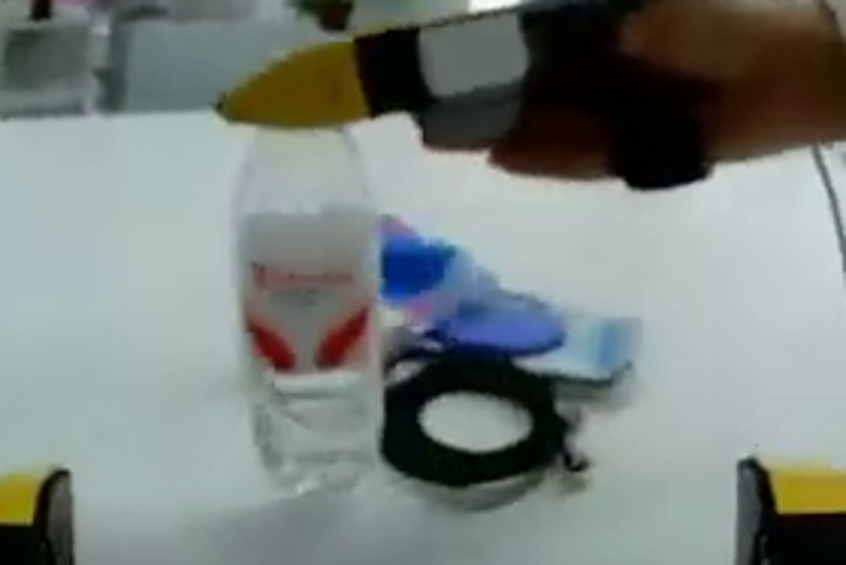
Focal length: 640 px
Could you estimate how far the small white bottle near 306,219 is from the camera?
20.4 centimeters
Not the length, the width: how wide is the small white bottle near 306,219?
4.9 centimeters
